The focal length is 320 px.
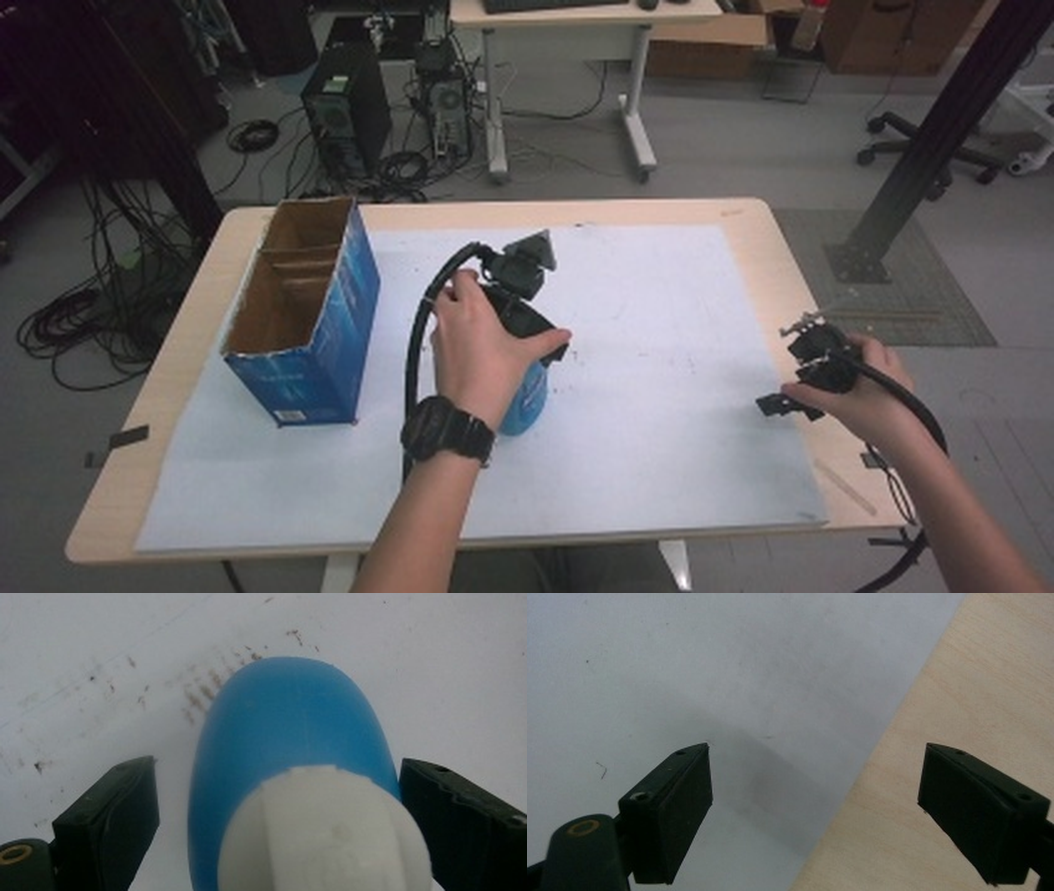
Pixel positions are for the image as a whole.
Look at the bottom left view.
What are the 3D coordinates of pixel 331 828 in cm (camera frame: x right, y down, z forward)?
(0.9, 1.2, 4.4)

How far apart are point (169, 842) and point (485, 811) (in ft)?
0.668

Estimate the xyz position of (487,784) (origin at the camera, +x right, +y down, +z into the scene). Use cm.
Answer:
(16.5, 3.2, 24.7)

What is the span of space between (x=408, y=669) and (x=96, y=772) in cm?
24.4

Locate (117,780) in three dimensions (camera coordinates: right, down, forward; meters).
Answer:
(-0.039, 0.010, 0.083)

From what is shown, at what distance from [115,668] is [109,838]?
0.200 metres

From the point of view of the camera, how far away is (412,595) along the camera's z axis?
0.254m

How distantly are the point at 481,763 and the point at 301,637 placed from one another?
16.3 centimetres

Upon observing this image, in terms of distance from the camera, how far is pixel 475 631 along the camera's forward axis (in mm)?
256

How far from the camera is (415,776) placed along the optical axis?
94 millimetres

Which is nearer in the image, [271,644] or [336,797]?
[336,797]

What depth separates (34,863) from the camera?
0.186ft

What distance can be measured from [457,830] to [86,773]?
0.758 feet

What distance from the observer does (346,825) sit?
0.151ft

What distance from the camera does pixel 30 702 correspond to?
0.754 ft

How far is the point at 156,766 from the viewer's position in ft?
0.762

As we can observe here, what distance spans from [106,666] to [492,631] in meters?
0.291

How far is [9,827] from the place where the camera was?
22.2 centimetres

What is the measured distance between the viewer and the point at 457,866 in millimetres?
79

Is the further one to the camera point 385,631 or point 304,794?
point 385,631
